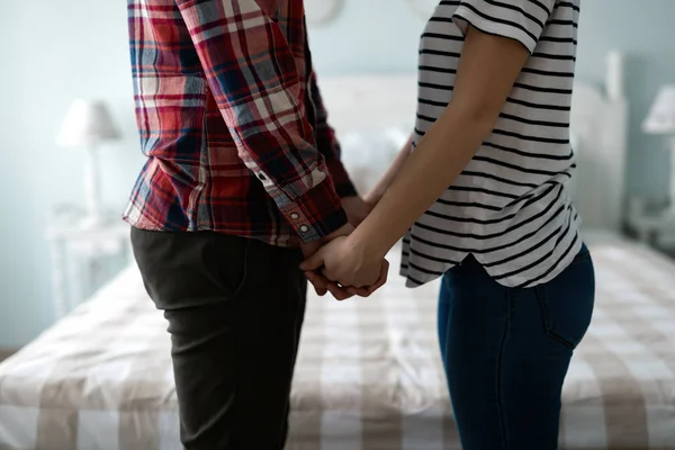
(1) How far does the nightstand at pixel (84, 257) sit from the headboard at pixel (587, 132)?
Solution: 1.88 m
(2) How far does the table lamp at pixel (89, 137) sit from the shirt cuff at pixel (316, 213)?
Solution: 2.11 m
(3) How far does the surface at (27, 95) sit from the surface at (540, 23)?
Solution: 2.73 m
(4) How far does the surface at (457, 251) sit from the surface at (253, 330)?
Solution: 0.38 m
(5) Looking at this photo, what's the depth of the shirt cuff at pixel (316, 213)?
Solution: 1.90 m
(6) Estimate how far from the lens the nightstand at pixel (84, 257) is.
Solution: 4.03 m
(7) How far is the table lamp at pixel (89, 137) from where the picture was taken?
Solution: 3.82 m
